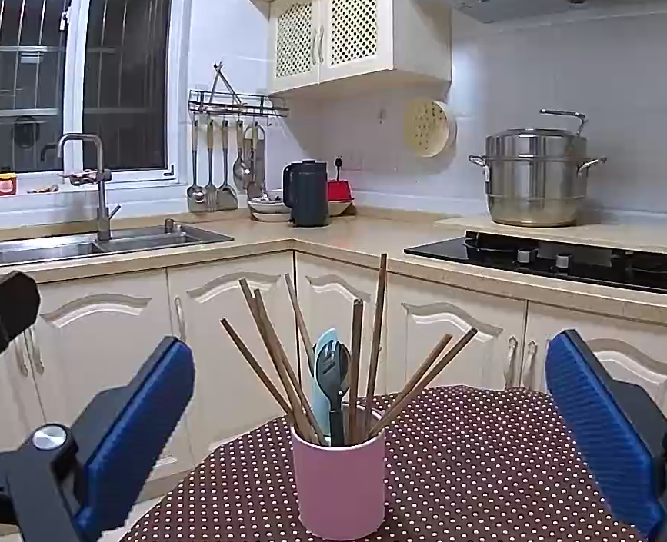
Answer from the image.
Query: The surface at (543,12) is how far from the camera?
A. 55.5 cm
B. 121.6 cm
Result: B
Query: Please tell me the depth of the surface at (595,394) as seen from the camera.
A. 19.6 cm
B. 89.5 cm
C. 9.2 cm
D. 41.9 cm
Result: C
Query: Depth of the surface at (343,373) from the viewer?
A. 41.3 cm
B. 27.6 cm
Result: A
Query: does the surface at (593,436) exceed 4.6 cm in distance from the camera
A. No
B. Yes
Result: B
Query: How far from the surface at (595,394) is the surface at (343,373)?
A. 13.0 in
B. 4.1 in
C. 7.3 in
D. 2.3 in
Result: A
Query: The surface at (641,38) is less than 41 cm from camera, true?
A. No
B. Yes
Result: A
